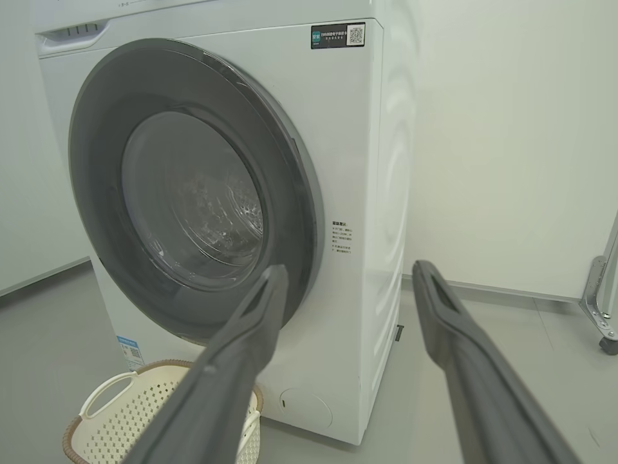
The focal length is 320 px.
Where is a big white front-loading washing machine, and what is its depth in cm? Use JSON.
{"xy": [234, 102], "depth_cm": 40.7}
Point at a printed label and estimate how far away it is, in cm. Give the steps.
Position in the image: (334, 36)
Edge pixels: (311, 37), (364, 34)
Apparent span = √((364 - 311)² + (37 - 34)²) = 53 px
Physical span ≈ 6.6 cm
Depth = focal length × physical span / apparent span = 320 × 6.6 / 53 = 39.8 cm
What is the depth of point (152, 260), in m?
0.60
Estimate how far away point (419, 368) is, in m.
0.83
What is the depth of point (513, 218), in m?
1.04
